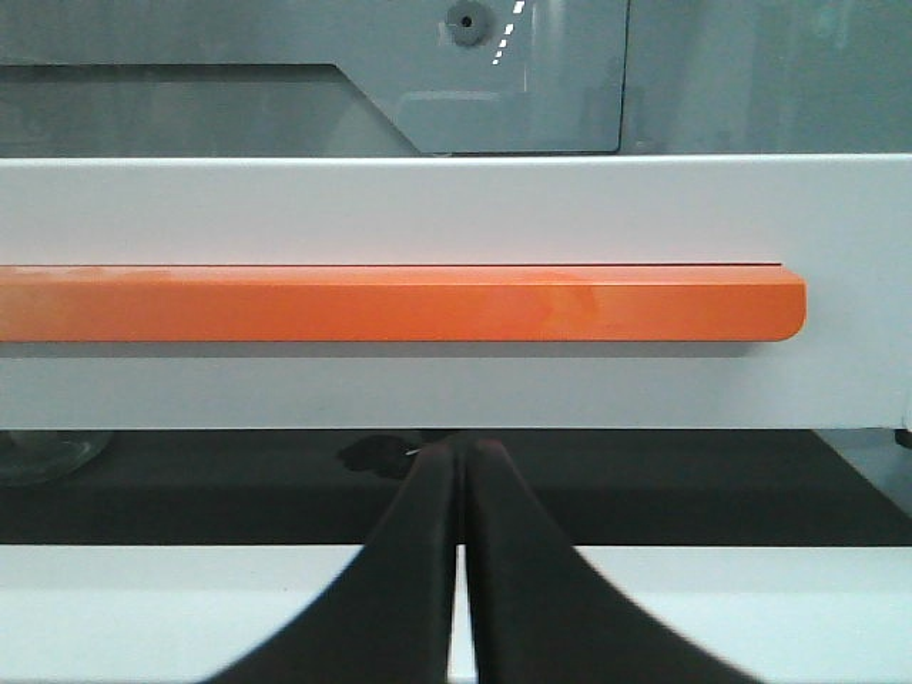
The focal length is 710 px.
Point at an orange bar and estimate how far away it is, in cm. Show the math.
Location: (49, 302)
Edge pixels: (402, 267), (402, 340)
Apparent size = 340 − 267 = 73 px
Real size ≈ 2.6 cm
Distance = focal length × real size ÷ apparent size = 710 × 2.6 ÷ 73 = 25.3 cm
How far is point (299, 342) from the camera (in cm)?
25.2
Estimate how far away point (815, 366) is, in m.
0.256
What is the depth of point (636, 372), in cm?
25.6
